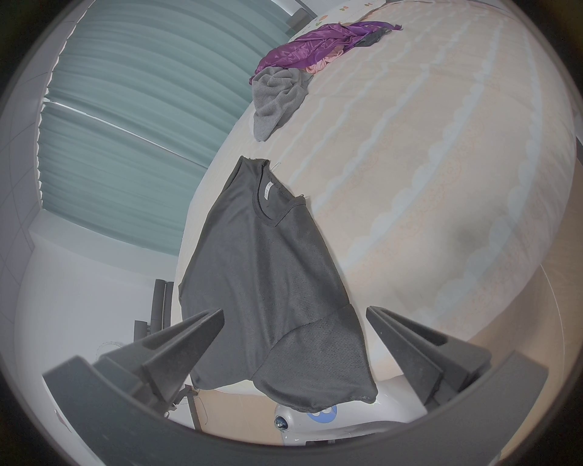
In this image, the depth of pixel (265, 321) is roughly 0.18m.
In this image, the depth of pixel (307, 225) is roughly 0.18m.
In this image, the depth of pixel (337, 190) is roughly 0.17m.
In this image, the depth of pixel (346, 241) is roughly 0.15m.
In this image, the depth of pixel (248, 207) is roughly 0.30m.
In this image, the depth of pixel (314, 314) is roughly 0.13m.
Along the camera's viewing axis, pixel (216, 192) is 0.59m out.
